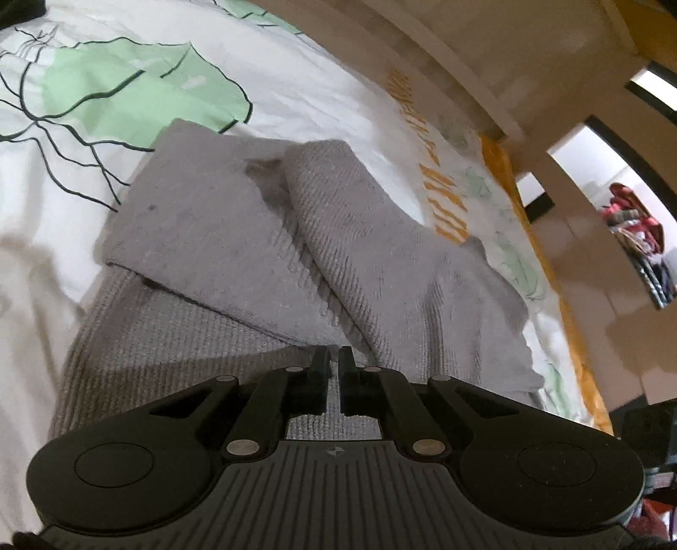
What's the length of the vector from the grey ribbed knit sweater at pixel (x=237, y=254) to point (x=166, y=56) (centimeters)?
29.6
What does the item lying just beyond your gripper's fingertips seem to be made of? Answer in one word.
Fabric
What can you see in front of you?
I can see a folded grey ribbed garment on a white sheet with green and orange patterns, with some red items in the background at the right.
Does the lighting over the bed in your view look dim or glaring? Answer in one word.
Dim
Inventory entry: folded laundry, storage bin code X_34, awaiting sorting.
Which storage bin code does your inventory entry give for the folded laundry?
The storage bin code is X_34.
